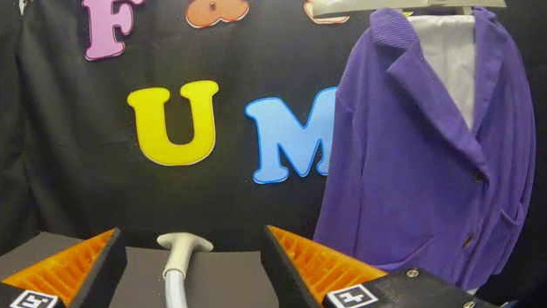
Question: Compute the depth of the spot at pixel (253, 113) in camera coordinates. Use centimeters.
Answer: ~89.8 cm

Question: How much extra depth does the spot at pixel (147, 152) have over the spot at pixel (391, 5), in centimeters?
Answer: ~55.2 cm

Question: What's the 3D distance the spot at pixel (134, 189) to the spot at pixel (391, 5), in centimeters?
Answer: ~95.6 cm

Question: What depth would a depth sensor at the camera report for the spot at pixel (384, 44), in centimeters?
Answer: ~33.7 cm

